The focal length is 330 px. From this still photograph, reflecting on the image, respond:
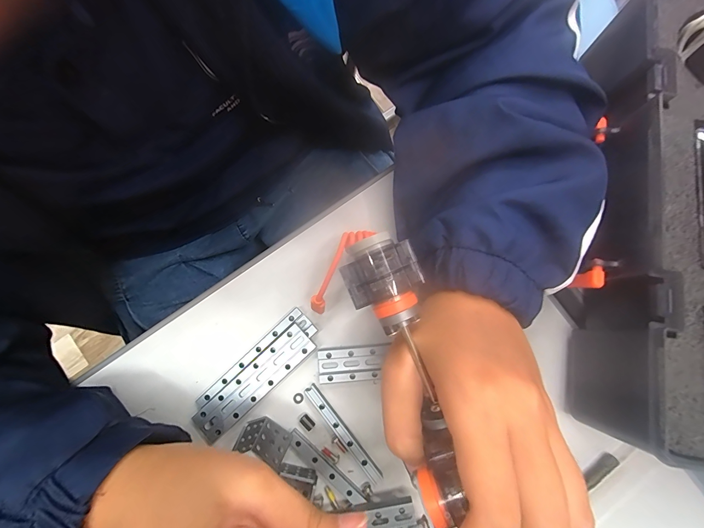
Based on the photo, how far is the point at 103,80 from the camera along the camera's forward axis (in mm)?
190

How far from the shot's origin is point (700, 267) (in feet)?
0.601

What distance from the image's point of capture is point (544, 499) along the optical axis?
4.64 inches

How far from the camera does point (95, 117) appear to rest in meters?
0.205

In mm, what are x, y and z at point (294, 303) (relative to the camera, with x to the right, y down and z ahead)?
(-43, 30, 249)

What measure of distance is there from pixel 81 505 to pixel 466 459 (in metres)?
0.161

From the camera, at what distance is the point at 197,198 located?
32.8 cm

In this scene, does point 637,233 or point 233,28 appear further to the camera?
point 637,233

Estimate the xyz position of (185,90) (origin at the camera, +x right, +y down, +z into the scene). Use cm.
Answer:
(-11.1, -11.6, 22.0)

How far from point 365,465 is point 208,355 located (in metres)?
0.138

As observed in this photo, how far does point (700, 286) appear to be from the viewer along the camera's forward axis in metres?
0.183

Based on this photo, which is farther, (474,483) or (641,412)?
(641,412)

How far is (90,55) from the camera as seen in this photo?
0.174 metres

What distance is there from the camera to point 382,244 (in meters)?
0.165

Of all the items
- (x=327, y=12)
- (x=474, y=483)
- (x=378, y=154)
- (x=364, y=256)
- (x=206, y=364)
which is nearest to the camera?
(x=474, y=483)

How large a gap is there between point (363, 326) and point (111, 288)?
342mm

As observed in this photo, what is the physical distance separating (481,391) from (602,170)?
148mm

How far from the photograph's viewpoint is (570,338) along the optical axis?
24.3 cm

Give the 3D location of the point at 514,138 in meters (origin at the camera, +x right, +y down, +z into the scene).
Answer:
(0.093, -0.072, 0.187)

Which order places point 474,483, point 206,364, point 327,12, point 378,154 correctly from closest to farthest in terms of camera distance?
1. point 474,483
2. point 327,12
3. point 206,364
4. point 378,154

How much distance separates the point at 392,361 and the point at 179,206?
0.265 metres

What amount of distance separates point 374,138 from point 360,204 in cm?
21.0

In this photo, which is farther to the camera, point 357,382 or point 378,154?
point 378,154
